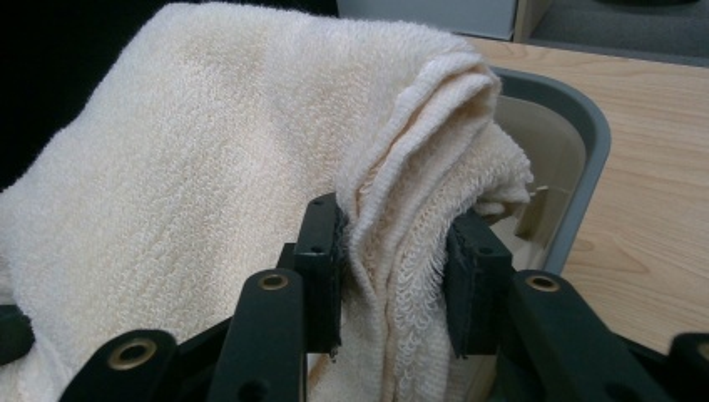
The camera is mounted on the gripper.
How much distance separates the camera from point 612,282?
~7.1 in
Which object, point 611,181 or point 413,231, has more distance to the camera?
point 611,181
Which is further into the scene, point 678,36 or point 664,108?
point 678,36
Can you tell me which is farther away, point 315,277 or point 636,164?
point 636,164
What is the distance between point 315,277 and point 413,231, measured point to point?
~1.0 in
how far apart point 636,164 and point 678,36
~53.8 in
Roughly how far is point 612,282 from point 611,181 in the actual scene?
~2.7 in
